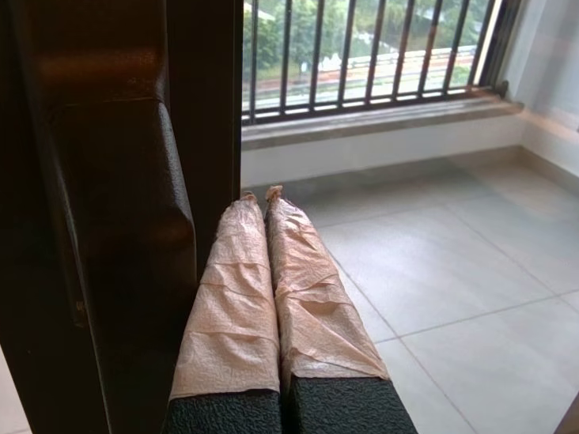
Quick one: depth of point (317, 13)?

Depth: 2.167 metres.

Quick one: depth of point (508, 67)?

Depth: 2.661 metres.

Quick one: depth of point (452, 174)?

Depth: 2.479 metres.

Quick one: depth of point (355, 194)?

Depth: 2.317 metres.

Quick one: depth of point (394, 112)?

Depth: 2.465 metres.

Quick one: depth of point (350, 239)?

Depth: 2.077 metres.

